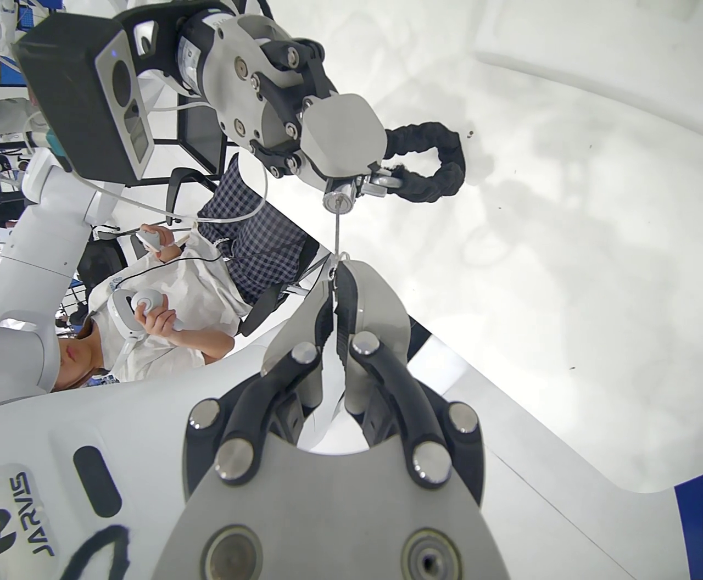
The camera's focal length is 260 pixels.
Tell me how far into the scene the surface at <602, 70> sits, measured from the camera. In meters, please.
The depth is 0.225m.

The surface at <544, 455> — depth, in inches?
The depth is 41.3in.

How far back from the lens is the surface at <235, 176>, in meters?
Close to 0.753m.

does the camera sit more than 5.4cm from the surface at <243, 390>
Yes

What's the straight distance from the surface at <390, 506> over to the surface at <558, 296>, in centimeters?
My estimate is 40.7cm.

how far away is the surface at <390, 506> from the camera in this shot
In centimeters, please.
Roughly 5.1cm from the viewpoint.

